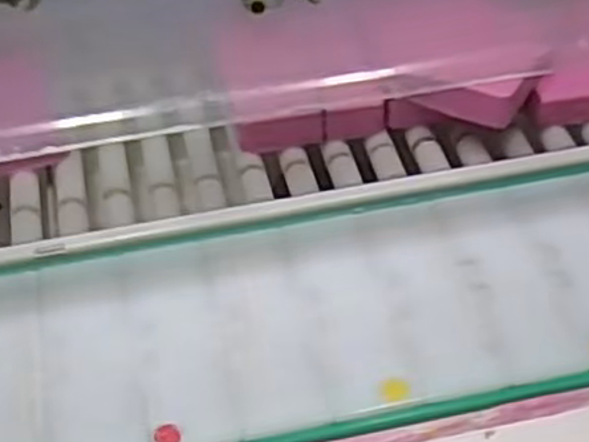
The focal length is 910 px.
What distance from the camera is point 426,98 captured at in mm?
470

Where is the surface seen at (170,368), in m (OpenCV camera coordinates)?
(-0.052, 0.063, 0.381)

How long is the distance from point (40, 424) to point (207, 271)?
0.334 feet

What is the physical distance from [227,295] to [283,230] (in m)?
0.046

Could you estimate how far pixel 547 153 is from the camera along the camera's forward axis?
1.576 ft

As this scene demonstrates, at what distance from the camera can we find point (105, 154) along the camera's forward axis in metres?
0.492

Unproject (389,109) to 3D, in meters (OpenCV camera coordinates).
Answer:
(0.051, -0.057, 0.489)

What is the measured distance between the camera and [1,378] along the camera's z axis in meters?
0.379

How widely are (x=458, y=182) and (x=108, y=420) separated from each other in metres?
0.212

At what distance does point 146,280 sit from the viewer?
416 millimetres

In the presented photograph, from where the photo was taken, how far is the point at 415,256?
420 mm

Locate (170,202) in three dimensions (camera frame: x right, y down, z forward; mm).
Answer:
(-62, -8, 466)

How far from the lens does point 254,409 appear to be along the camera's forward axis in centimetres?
36.5

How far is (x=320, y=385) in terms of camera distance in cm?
37.2

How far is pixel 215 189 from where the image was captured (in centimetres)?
47.2

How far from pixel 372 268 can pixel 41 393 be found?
0.509ft
